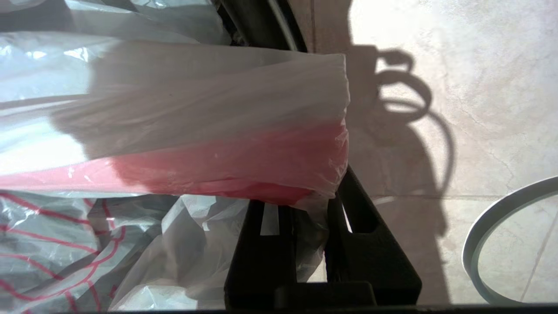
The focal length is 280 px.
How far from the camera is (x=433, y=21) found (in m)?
0.293

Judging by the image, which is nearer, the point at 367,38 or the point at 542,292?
the point at 367,38

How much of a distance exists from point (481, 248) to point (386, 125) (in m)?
0.232

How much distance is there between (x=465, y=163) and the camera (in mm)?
353

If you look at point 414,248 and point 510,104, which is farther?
point 414,248

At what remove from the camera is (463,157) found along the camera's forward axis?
1.147ft

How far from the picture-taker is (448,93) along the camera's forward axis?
0.321 meters

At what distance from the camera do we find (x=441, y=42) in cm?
30.0

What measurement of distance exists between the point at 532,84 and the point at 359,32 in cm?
19.6

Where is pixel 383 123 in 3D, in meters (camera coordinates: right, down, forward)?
(0.129, -0.044, 0.349)

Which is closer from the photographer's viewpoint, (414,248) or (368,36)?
(368,36)

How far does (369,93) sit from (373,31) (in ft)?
0.226

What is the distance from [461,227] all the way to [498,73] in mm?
213

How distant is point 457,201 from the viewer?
1.239 feet

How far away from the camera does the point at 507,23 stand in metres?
0.282

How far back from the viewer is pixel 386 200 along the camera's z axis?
39.5 centimetres

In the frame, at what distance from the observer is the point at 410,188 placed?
0.381 metres

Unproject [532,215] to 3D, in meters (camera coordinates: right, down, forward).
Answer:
(0.337, 0.075, 0.369)

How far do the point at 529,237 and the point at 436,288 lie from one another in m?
0.153

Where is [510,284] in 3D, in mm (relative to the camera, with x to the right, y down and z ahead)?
(354, 193, 426)

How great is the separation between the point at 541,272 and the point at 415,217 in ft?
0.680
